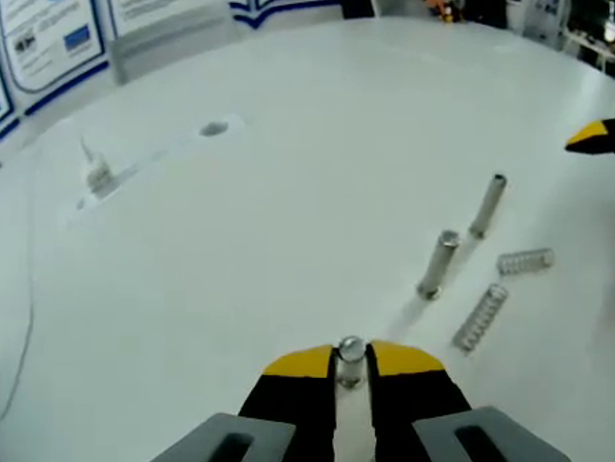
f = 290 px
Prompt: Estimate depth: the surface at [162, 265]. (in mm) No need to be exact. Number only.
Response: 225

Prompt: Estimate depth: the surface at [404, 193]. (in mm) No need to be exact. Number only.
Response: 251

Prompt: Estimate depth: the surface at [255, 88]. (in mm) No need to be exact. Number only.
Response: 457

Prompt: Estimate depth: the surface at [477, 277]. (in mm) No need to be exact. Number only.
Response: 186

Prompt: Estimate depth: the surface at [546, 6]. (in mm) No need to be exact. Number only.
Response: 1295

